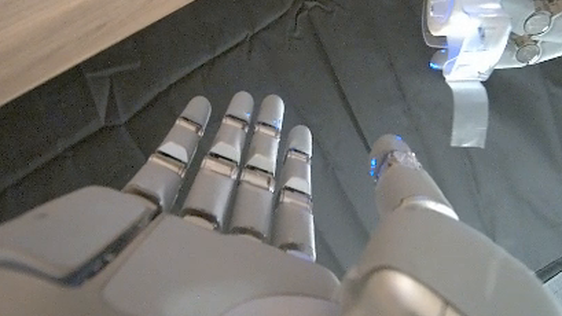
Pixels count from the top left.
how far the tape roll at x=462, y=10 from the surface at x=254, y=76 About 42.7 cm.
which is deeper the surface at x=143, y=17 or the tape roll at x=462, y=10 The surface at x=143, y=17.
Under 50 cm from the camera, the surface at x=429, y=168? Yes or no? No.
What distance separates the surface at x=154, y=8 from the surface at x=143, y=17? About 2.2 cm.
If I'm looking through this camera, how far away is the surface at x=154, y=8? About 44.1 cm.
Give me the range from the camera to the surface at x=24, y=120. About 50.6 cm.
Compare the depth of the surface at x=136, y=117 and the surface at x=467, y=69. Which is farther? The surface at x=136, y=117.
